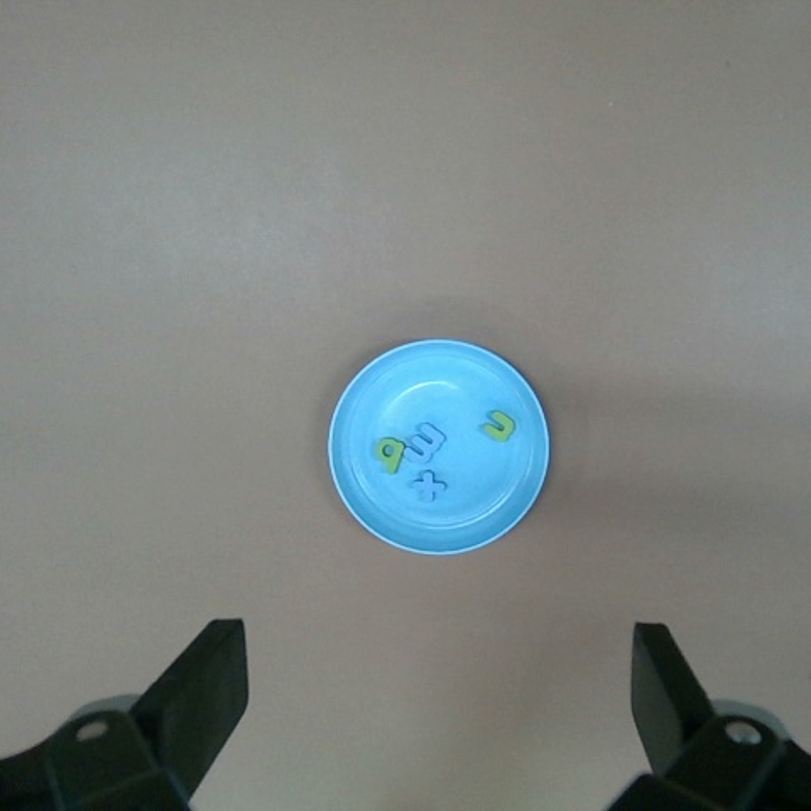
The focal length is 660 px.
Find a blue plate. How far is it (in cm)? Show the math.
Pixel: (438, 438)
Endpoints: (330, 446), (548, 446)
Span in pixels = 548 − 330 = 218 px
True span ≈ 19.9 cm
Distance = focal length × true span ÷ span in pixels = 660 × 19.9 ÷ 218 = 60.2 cm
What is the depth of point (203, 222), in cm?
57.8
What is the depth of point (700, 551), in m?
0.65
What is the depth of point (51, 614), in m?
0.63
